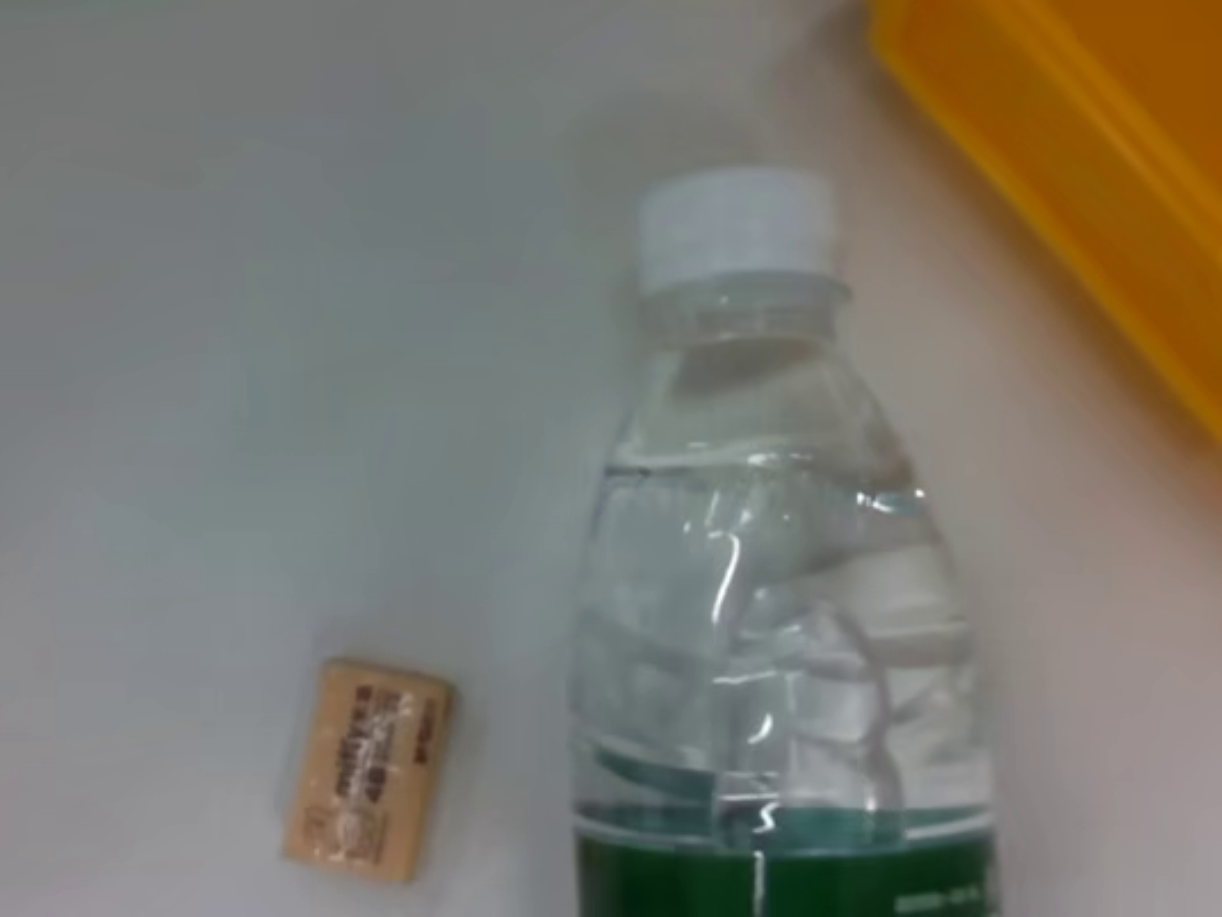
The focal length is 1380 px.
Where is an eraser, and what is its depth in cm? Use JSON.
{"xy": [379, 728], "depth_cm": 22.7}
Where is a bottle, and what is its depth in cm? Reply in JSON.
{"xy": [783, 763], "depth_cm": 18.6}
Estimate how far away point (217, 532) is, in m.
0.246
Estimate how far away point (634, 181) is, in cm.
25.3
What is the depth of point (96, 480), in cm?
24.9
